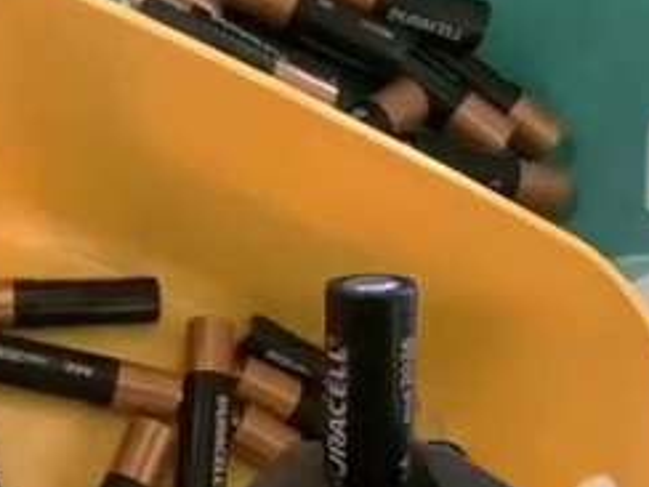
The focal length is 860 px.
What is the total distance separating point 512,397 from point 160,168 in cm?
8.7

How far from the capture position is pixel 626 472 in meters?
0.157

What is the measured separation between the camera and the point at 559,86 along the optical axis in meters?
0.252

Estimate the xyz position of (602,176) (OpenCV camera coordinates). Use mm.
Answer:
(74, -17, 240)

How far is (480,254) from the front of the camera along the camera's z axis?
0.557 feet

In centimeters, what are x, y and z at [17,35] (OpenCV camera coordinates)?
(-5.3, -3.5, 14.8)

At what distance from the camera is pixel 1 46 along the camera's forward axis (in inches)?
5.89

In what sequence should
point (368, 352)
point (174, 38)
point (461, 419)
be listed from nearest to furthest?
1. point (368, 352)
2. point (174, 38)
3. point (461, 419)

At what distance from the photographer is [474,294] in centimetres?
17.7

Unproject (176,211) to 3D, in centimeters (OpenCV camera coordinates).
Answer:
(-3.0, -0.6, 17.6)

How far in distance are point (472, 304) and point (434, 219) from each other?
23mm

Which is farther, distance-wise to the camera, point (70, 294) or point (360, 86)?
point (360, 86)

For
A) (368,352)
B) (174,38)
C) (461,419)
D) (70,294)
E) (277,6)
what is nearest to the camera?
(368,352)

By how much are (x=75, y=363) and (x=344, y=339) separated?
87 mm

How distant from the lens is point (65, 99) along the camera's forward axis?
160 mm

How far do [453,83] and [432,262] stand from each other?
0.082 metres

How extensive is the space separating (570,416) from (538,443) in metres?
0.010

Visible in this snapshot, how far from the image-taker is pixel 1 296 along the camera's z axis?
16.4cm

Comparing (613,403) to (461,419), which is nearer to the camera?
(613,403)

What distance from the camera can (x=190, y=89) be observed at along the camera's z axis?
155mm

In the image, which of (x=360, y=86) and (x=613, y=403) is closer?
(x=613, y=403)

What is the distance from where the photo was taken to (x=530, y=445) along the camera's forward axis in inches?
7.10

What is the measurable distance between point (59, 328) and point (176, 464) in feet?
0.121
